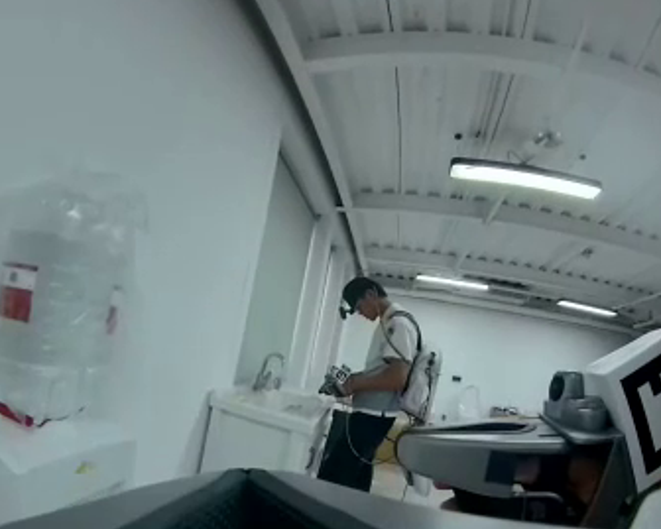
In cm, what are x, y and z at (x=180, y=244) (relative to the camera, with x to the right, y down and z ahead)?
(-53.6, -8.9, 99.4)

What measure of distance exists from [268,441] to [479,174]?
2275mm

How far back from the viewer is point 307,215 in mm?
3124

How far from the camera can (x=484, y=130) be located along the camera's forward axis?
230.0 centimetres

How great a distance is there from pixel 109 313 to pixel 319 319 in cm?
309.1

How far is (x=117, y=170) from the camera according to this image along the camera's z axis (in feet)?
2.32

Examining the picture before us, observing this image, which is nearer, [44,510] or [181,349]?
[44,510]

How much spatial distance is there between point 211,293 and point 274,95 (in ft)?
4.34

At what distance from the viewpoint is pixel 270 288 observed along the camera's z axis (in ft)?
7.33

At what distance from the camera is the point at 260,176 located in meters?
1.63

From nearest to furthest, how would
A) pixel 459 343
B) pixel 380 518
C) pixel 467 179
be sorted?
1. pixel 380 518
2. pixel 467 179
3. pixel 459 343

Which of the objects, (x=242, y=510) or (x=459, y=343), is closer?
(x=242, y=510)

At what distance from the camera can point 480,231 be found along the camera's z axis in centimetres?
390.3

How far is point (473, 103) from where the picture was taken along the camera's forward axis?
2.07 m

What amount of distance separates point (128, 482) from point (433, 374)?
1.38 m

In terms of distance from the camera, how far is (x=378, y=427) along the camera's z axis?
1.42 meters

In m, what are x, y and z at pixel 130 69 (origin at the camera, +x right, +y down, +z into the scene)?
(-0.549, -0.635, 0.723)

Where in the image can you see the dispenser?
[61,461]
